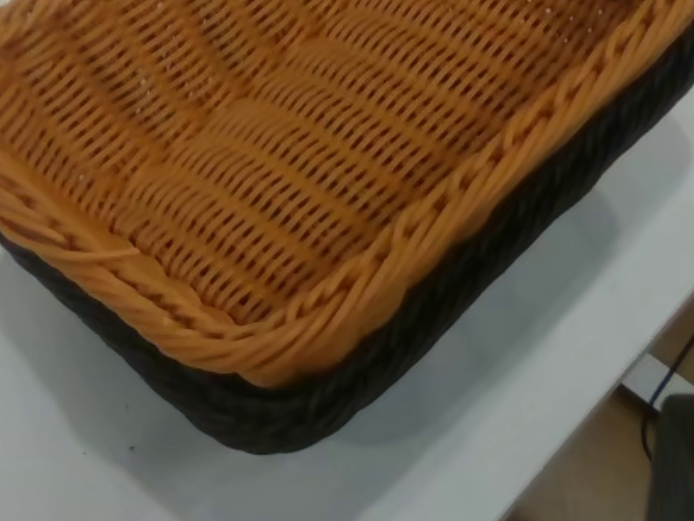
[request] Let me know the depth of the spot at pixel [430, 46]. (Unit: m) Return JSON.
[reply] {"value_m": 0.532}
[request] Quick check: how far is the spot at pixel [233, 5] from the spot at pixel [482, 123], in m? Return JSON.
[reply] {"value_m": 0.136}
[request] From the camera, how far is the spot at pixel [233, 5], in m? Return JSON.
[reply] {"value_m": 0.513}
[request] How far back from the lens is the spot at pixel [530, 323], in m? Return JSON.
[reply] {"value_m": 0.485}
[request] 0.3 m — is the spot at pixel [21, 140] closer than that to the camera? Return JSON.
[reply] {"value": false}
[request] Say the depth of the spot at pixel [560, 260]. (Unit: m) Return JSON.
[reply] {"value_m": 0.505}
